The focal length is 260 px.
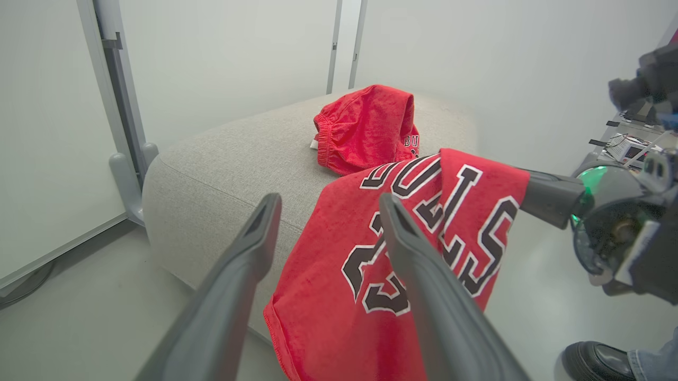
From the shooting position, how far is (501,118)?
114.7cm

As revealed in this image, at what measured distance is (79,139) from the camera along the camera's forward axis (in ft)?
1.70

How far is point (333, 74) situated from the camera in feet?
4.85

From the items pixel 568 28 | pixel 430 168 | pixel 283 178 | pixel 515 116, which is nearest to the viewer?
pixel 430 168

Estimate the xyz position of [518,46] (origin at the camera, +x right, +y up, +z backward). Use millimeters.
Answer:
(717, 547, -1001)

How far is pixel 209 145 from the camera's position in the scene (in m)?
0.44

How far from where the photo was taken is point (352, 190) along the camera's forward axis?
0.23 meters

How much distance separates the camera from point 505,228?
5.97 inches

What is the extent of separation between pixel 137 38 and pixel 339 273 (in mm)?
692

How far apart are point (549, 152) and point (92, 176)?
1.59m

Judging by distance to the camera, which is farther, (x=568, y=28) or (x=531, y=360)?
(x=568, y=28)

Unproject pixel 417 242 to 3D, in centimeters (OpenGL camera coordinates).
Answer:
(2.2, -1.7, -7.3)

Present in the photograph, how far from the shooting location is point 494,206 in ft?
0.51

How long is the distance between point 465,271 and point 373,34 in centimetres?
138.8

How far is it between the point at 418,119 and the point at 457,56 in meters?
0.67

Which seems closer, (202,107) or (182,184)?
(182,184)

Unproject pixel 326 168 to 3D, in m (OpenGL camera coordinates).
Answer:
(-0.020, 0.023, -0.397)

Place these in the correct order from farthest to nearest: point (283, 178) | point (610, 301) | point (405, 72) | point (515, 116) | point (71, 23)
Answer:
point (405, 72) > point (515, 116) > point (610, 301) > point (71, 23) > point (283, 178)

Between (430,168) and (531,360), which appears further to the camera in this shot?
(531,360)

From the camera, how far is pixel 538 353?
540mm

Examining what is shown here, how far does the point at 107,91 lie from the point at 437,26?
47.36 inches

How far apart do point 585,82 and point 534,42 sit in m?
0.25

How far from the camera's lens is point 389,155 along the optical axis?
1.165 feet
